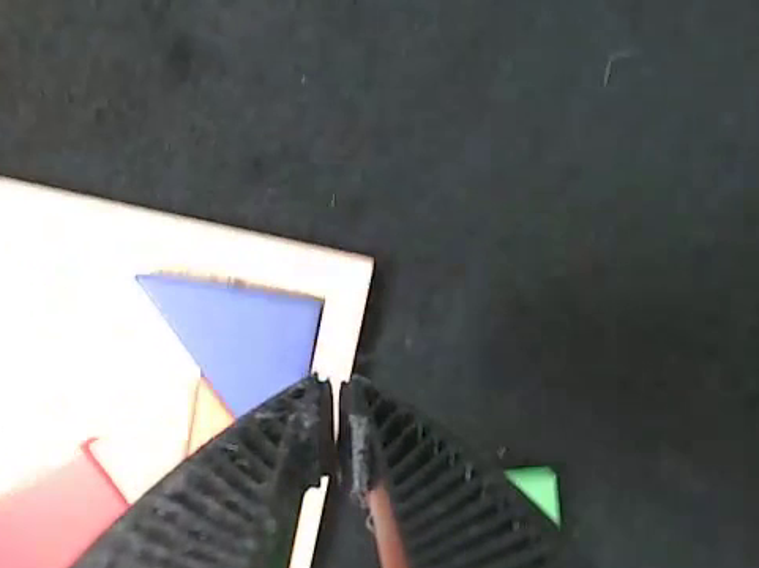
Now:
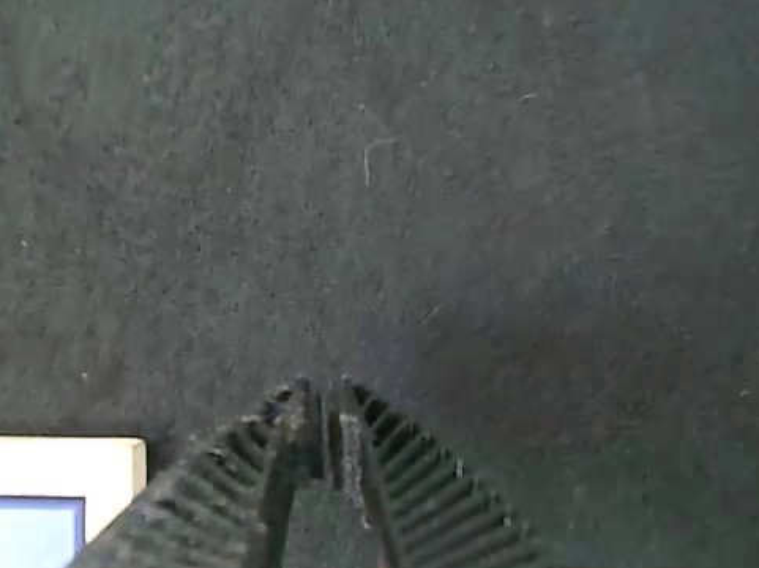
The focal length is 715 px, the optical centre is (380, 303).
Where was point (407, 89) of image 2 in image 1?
[654, 11]
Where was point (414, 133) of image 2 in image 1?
[651, 51]
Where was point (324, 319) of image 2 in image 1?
[539, 196]
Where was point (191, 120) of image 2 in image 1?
[465, 2]
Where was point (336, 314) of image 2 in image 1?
[551, 194]
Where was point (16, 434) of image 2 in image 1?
[268, 239]
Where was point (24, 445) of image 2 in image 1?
[282, 247]
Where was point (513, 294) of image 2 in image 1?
[703, 207]
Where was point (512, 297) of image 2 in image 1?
[701, 209]
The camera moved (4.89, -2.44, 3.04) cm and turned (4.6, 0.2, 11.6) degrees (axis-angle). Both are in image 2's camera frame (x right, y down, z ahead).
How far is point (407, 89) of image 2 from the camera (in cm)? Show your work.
Match in image 1: (654, 11)
Lens distortion: small
With the camera's turn undone = (654, 11) rotated by (-4.6, -0.2, -11.6) degrees = (586, 29)
Shift in x = 586 − 407 = 179 px
Pixels from centre = 586 − 380 = 206 px
Depth = (focal length × move right − pixels from centre × move ahead) ÷ shift = (715 × 4.89 − 206 × 3.04) ÷ 179 = (3496.35 − 626.24) ÷ 179 = 2870.11 ÷ 179 = 16.0 cm
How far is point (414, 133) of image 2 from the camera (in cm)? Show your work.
Match in image 1: (651, 51)
Lens distortion: small
With the camera's turn undone = (651, 51) rotated by (-4.6, -0.2, -11.6) degrees = (592, 67)
Shift in x = 592 − 414 = 178 px
Pixels from centre = 592 − 380 = 212 px
Depth = (focal length × move right − pixels from centre × move ahead) ÷ shift = (715 × 4.89 − 212 × 3.04) ÷ 178 = (3496.35 − 644.48) ÷ 178 = 2851.87 ÷ 178 = 16.0 cm
